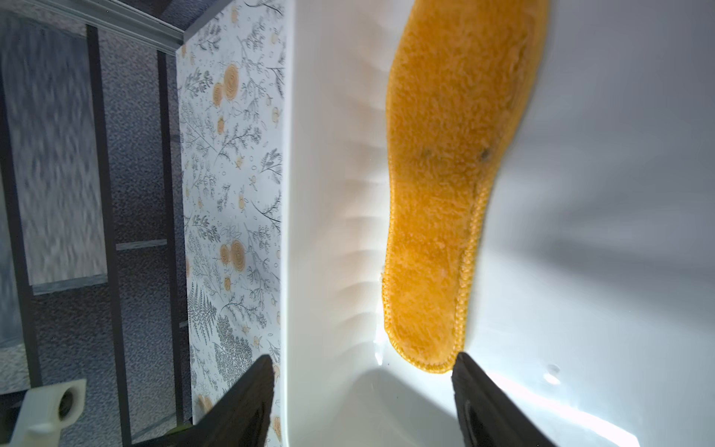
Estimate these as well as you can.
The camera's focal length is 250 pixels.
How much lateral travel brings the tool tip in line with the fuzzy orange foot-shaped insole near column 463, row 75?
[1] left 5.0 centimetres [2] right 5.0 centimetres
2
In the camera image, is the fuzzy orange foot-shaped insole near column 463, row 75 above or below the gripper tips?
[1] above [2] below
1
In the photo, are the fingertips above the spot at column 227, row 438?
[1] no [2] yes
2
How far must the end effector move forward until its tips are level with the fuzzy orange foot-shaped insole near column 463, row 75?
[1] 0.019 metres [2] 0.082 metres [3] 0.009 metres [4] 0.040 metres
2
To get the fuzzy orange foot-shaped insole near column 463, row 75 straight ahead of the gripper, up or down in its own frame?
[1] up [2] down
1
